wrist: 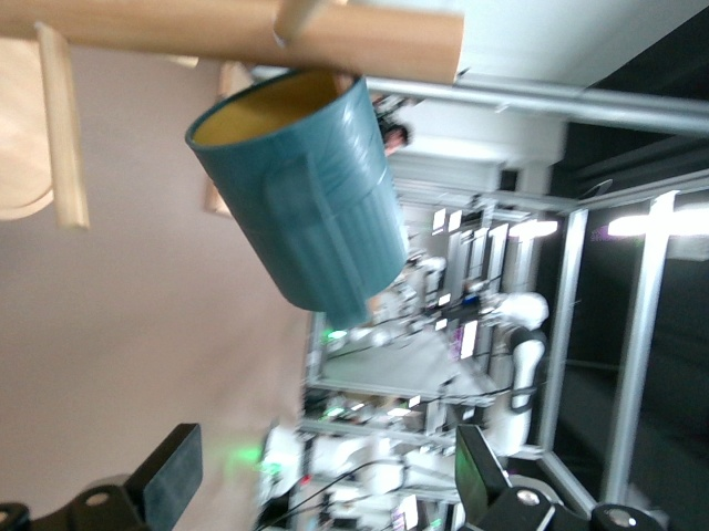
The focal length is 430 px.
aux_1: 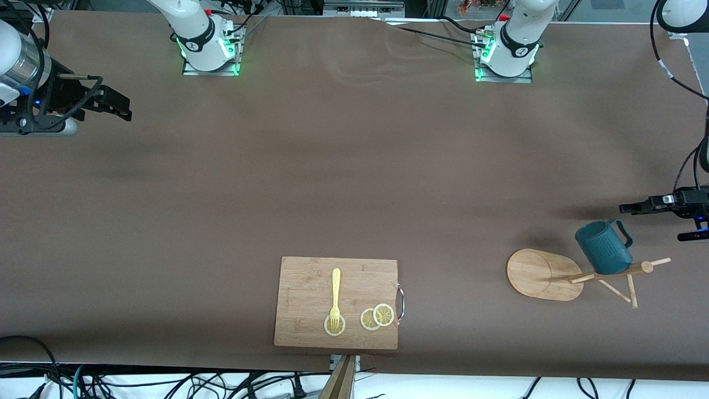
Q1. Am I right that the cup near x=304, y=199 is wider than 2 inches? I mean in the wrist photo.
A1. yes

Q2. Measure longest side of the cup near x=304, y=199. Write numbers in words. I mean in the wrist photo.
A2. four inches

